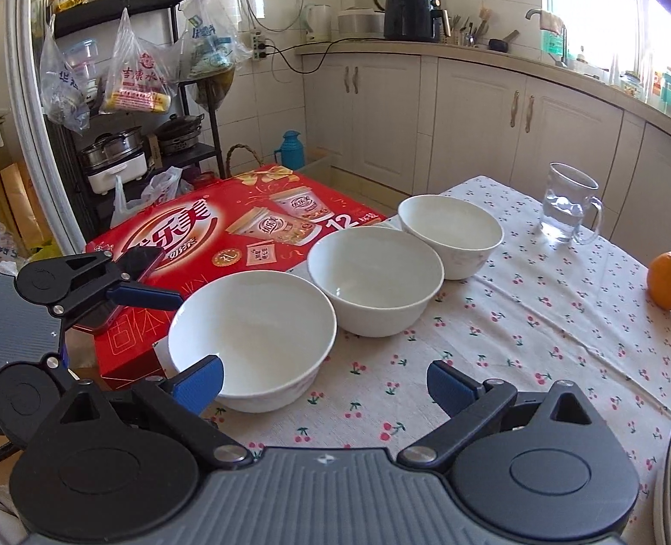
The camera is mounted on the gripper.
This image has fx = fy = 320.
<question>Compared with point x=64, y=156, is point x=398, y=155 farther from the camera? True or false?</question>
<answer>true</answer>
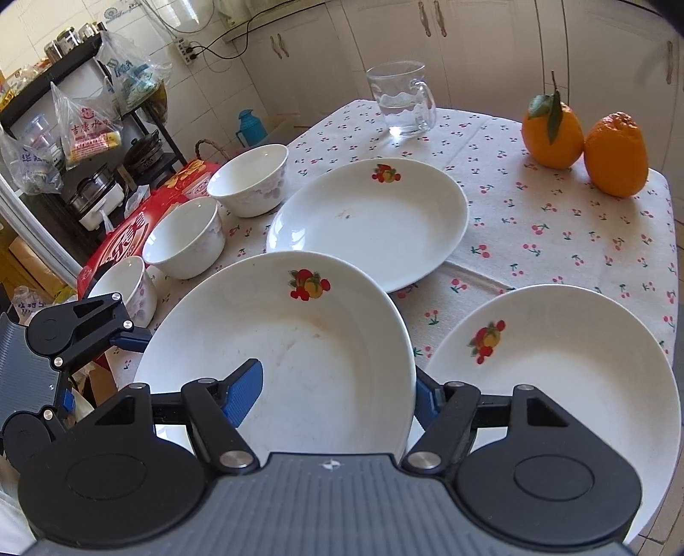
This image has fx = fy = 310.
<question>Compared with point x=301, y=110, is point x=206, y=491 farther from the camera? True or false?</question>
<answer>false</answer>
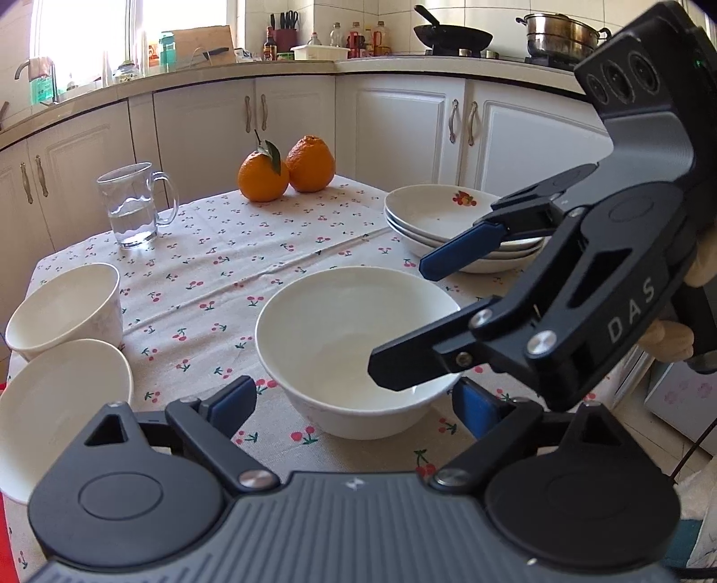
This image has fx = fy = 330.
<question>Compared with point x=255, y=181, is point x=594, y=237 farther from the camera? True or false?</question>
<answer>false</answer>
